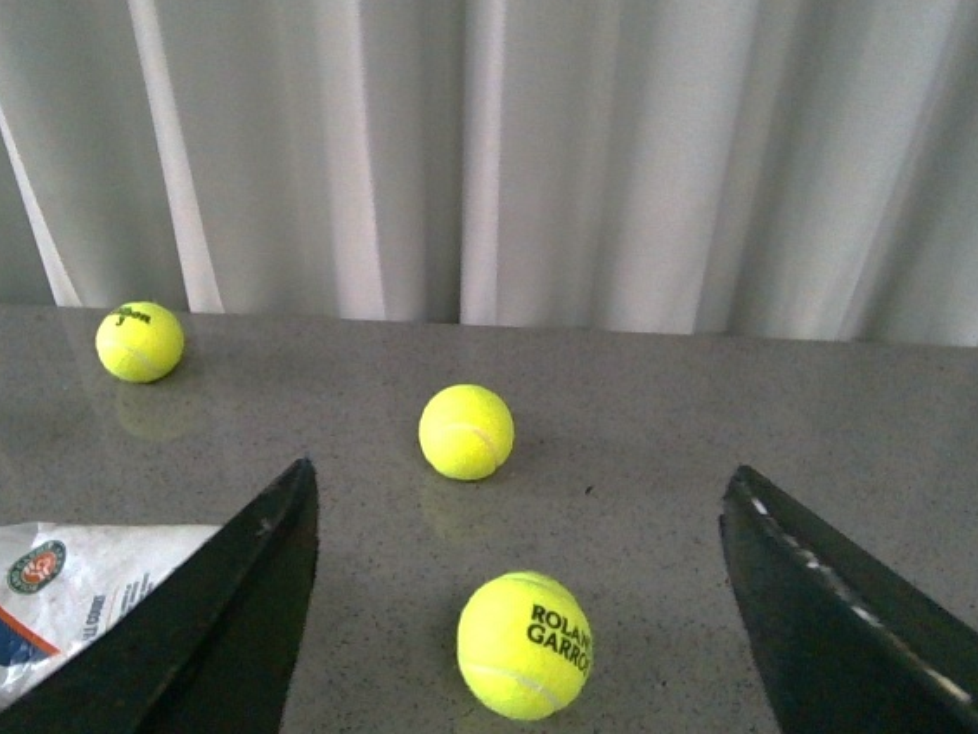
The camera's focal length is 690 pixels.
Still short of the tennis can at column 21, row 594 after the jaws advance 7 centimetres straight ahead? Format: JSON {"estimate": true}
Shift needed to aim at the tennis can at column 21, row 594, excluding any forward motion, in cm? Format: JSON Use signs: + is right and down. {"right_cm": -23, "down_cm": 22}
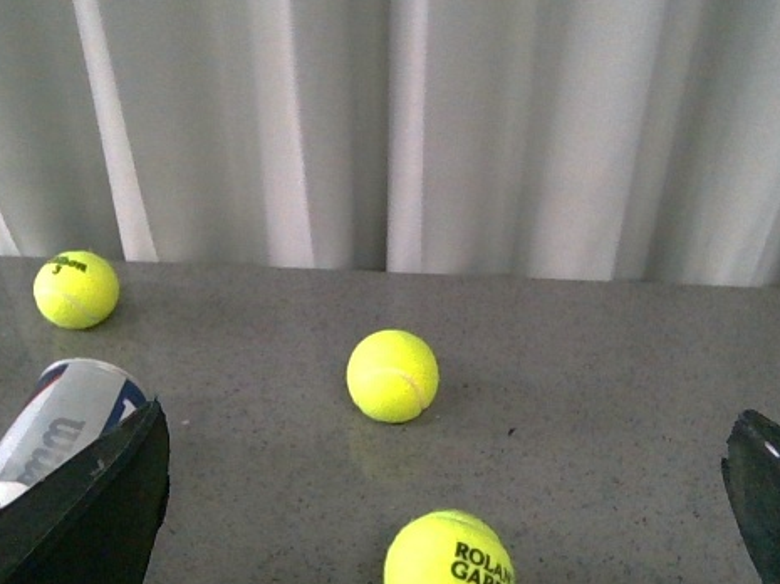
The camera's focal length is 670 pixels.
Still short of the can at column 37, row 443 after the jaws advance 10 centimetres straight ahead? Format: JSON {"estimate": true}
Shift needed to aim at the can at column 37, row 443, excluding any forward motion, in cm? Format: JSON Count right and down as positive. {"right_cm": -20, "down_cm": 19}
